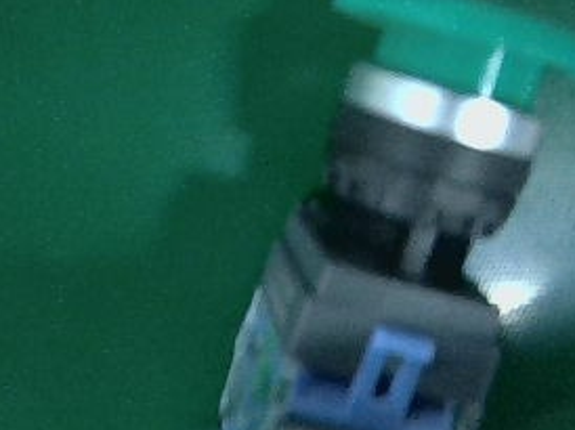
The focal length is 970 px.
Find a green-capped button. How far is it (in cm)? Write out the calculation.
Location: (469, 45)
Edges: (453, 88), (480, 0)
Span in the image = sqrt((480 - 453)^2 + (88 - 0)^2) = 92 px
Real span ≈ 1.3 cm
Depth = focal length * real span / span in the image = 970 * 1.3 / 92 = 13.7 cm
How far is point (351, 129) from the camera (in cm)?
13.9
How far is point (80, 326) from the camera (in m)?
0.161
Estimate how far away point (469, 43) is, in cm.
13.2
